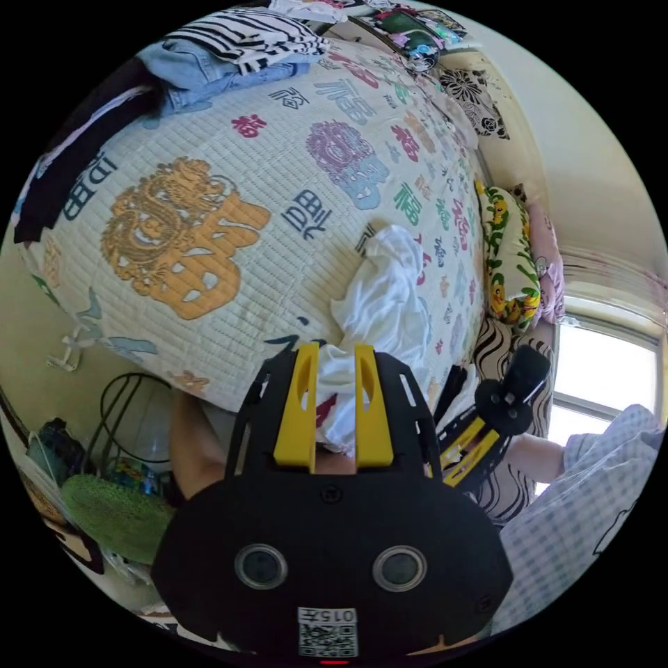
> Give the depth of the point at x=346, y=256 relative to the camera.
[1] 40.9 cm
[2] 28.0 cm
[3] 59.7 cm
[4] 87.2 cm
2
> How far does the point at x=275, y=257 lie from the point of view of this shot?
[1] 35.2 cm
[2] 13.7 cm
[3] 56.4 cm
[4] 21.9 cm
4
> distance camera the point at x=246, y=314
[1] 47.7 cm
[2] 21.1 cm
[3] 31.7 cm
2
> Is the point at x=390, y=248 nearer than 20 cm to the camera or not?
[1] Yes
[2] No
2
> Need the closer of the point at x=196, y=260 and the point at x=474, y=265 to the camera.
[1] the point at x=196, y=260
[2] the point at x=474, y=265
1
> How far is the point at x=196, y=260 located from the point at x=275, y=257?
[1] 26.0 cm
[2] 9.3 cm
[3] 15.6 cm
2
